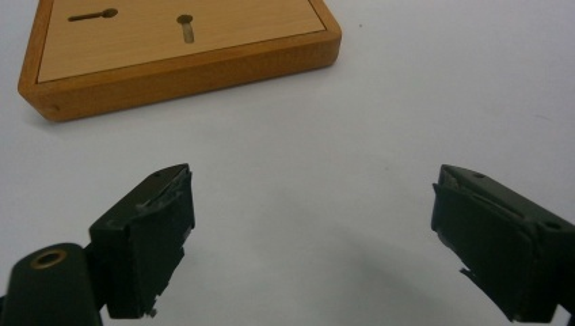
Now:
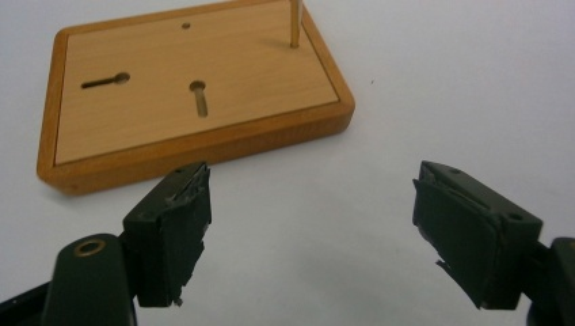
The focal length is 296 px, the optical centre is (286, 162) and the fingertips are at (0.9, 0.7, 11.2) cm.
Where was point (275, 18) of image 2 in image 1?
out of view
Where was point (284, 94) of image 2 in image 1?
[270, 24]
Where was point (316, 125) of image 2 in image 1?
[303, 53]
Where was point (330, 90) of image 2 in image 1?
[316, 21]
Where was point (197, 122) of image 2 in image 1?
[183, 47]
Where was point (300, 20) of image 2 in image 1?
out of view
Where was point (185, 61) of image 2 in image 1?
out of view
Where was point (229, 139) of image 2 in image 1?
[215, 61]
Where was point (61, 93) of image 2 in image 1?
[48, 24]
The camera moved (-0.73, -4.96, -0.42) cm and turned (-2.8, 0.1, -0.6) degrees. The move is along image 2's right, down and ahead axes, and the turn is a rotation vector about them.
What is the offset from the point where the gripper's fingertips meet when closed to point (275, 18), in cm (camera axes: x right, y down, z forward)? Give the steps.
Match in image 1: out of view, so can't triangulate
Depth ≈ 20.7 cm
Right of the camera = (x - centre x) · depth / focal length = (275 - 286) · 20.7 / 296 = -0.8 cm
Down from the camera = (y - centre y) · depth / focal length = (18 - 162) · 20.7 / 296 = -10.1 cm
Offset = (right, down, depth) - fingertips = (-0.8, -10.1, 20.7) - (0.9, 0.7, 11.2) = (-1.7, -10.8, 9.5) cm
Between the fingers? no
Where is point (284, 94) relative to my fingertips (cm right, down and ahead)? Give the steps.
Match in image 1: (270, 24)
Lens distortion: small
Corrected for the turn = (270, 24) rotated by (2.8, -0.1, 0.6) degrees = (271, 6)
Shift in y = 6 - 94 = -88 px
Pixels from centre = 6 - 162 = -156 px
Depth = (focal length · move down - pixels from centre · move ahead) / shift = (296 · (-4.96) - (-156) · (-0.42)) / (-88) = (-1468.16 - 65.52) / (-88) = -1533.68 / (-88) = 17.4 cm
Right of the camera = (x - centre x) · depth / focal length = (284 - 286) · 17.4 / 296 = -0.1 cm
Down from the camera = (y - centre y) · depth / focal length = (94 - 162) · 17.4 / 296 = -4.0 cm
Offset = (right, down, depth) - fingertips = (-0.1, -4.0, 17.4) - (0.9, 0.7, 11.2) = (-1.0, -4.7, 6.2) cm
Between the fingers? no
